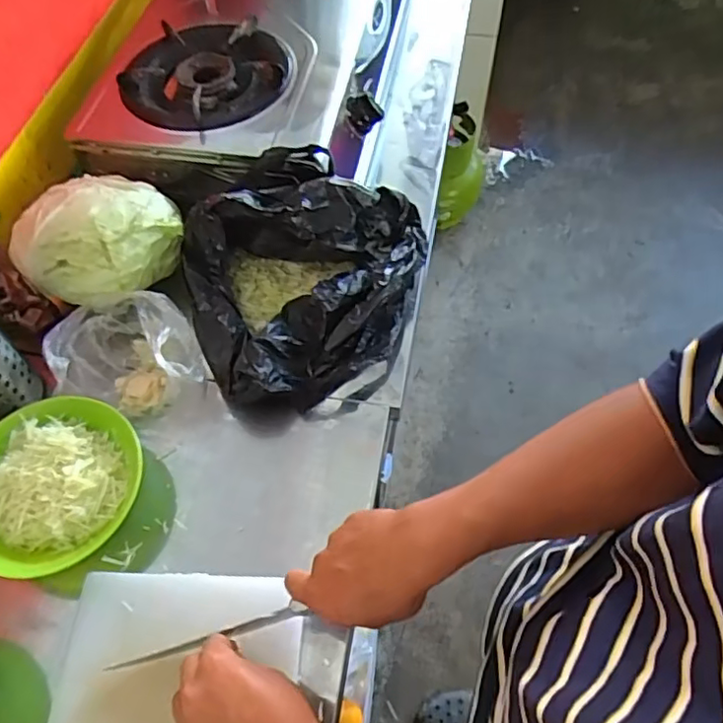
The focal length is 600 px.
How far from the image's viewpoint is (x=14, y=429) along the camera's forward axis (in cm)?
59.0

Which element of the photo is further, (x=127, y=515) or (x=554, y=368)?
(x=554, y=368)

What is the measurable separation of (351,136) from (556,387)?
0.965 m

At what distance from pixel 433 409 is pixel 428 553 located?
3.549 feet

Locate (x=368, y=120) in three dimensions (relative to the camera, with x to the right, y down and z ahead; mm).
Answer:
(9, -313, 788)

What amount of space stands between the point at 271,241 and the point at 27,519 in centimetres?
37.3

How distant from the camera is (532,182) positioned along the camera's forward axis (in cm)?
187.9

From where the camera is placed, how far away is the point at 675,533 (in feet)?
1.013

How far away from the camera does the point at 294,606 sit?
0.496 m

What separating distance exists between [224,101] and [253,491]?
0.499 m

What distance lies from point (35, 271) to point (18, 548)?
0.940 ft

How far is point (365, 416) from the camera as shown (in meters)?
0.641

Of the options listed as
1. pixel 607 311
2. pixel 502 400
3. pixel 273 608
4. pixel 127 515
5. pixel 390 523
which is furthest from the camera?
pixel 607 311

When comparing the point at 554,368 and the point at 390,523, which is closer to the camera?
the point at 390,523

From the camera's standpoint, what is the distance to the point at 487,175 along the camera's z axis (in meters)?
1.839

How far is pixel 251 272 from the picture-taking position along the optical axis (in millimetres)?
717

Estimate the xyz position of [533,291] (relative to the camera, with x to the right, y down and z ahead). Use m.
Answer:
(0.488, -0.199, 1.720)

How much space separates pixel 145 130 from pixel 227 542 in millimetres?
500

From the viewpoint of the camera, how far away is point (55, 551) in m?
0.559

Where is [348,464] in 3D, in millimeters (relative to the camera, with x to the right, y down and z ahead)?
(-13, 105, 613)

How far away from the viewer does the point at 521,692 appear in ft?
1.208

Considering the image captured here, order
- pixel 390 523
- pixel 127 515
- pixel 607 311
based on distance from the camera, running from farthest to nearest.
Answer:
1. pixel 607 311
2. pixel 127 515
3. pixel 390 523
